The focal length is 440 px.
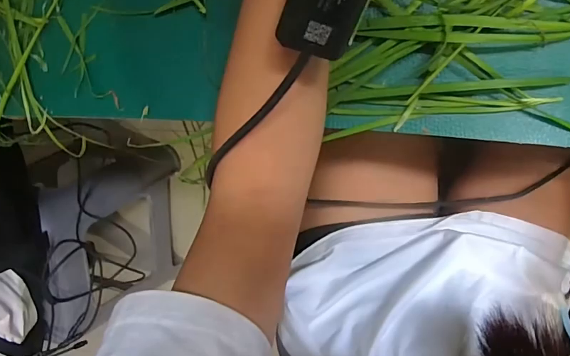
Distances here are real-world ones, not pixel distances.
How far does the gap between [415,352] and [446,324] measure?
0.038 metres

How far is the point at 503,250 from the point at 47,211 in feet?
2.524

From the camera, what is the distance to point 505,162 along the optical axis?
42.1 centimetres

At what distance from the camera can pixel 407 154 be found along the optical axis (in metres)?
0.453

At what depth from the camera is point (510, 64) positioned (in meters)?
0.254

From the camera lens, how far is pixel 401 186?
461 millimetres

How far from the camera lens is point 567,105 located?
0.808 feet

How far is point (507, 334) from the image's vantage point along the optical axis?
9.68 inches

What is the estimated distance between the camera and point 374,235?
41.8 centimetres

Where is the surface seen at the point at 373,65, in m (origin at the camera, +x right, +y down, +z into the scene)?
(0.055, -0.071, 0.265)

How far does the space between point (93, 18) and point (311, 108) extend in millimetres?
210

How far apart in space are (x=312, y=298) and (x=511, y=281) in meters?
0.194

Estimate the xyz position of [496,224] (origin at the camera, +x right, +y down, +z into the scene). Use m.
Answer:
(0.213, 0.049, 0.405)

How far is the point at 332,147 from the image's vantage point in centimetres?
44.9

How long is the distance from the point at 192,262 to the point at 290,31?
5.08 inches

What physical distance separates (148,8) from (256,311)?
0.757ft

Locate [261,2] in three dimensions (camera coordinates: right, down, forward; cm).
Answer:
(-1.4, -8.8, 20.9)

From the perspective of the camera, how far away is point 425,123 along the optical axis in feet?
0.894
